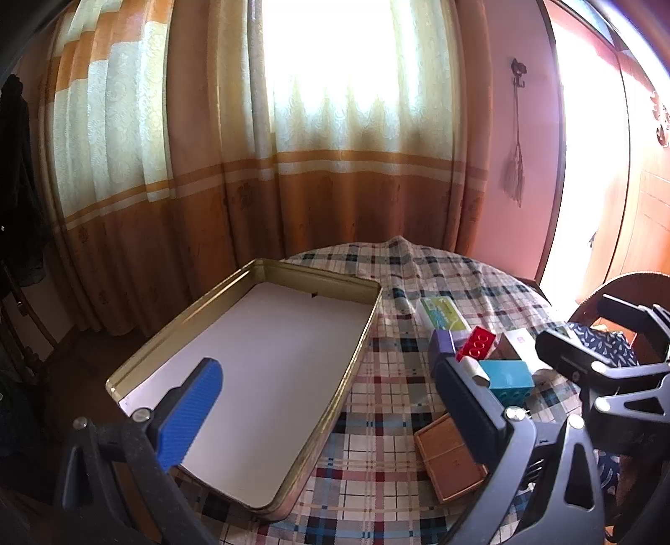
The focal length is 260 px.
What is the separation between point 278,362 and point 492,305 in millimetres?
328

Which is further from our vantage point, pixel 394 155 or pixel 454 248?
pixel 454 248

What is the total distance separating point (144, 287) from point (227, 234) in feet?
1.657

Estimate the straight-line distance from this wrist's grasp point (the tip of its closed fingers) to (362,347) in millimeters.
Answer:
122

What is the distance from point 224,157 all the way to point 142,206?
38.9cm

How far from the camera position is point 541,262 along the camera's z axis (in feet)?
2.883

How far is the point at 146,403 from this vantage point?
19.1 centimetres

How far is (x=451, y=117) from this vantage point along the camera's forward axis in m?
0.532

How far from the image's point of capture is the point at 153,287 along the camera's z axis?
917 millimetres

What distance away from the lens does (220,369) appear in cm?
10.3

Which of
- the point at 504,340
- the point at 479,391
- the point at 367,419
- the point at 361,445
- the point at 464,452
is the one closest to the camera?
the point at 479,391

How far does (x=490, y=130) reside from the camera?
0.504 metres

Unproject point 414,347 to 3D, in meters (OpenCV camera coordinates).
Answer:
(0.104, 0.073, 0.291)

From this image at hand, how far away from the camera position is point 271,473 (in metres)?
0.162

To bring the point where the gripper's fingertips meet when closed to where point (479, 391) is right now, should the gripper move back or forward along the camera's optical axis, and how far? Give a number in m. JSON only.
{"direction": "back", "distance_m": 0.055}

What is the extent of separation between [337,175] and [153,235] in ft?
2.287

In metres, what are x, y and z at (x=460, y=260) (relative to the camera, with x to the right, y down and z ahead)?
(0.266, -0.053, 0.462)

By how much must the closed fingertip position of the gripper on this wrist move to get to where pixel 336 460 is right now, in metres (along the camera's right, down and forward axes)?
(0.008, 0.110, 0.048)

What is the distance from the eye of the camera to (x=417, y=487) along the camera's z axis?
14.8cm

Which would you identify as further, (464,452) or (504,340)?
(504,340)

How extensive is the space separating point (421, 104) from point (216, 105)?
60.7cm

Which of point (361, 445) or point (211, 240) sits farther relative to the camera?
point (211, 240)

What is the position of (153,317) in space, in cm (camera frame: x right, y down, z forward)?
(-78.9, 13.9, 96.6)

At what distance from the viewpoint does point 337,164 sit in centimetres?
64.4

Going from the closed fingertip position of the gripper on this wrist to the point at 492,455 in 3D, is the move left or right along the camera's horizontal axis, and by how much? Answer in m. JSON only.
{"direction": "right", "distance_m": 0.050}

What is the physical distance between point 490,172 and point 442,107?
32.8cm

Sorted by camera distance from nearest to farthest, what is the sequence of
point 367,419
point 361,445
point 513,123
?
point 361,445, point 367,419, point 513,123
